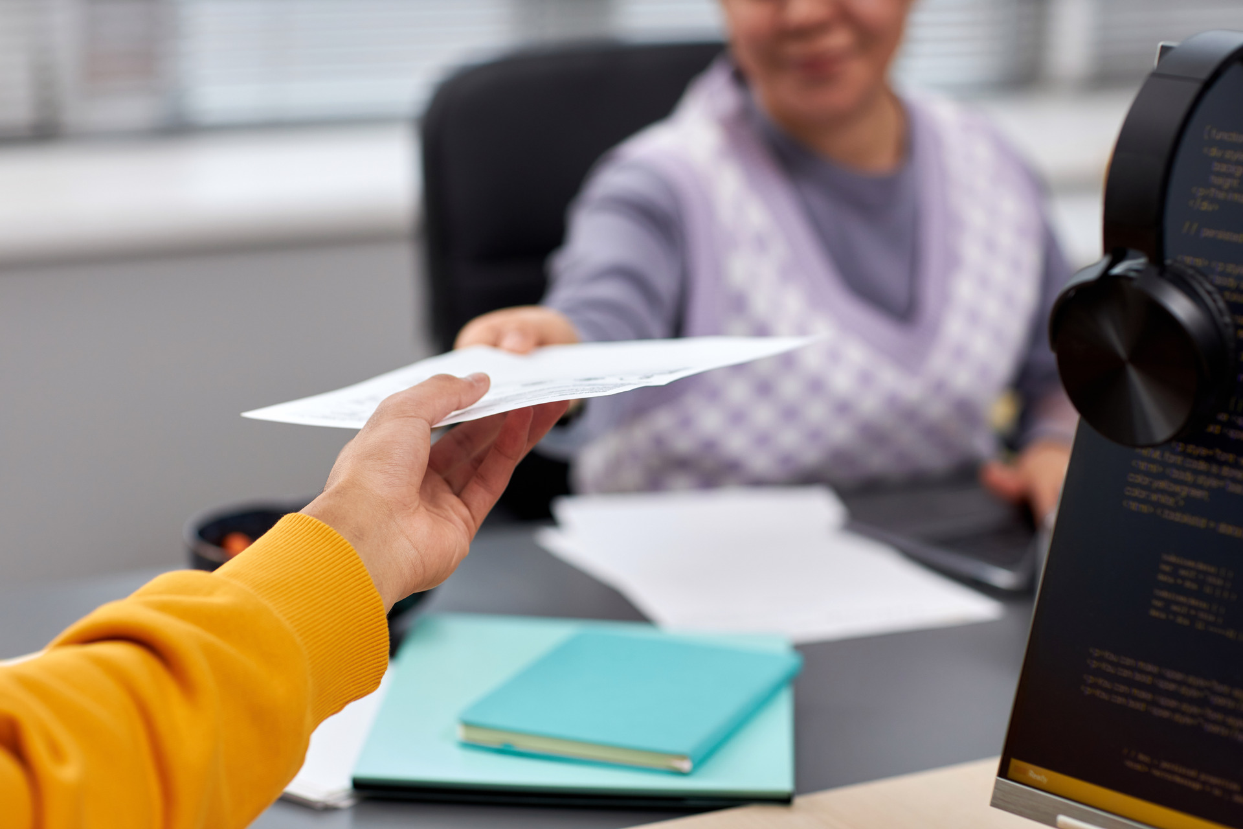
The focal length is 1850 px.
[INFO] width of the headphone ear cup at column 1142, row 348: 76 millimeters
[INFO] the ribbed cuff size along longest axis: 83 millimeters
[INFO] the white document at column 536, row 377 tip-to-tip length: 287 millimeters
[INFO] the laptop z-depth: 1311 millimeters
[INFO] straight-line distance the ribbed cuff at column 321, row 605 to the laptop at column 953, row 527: 627 millimeters
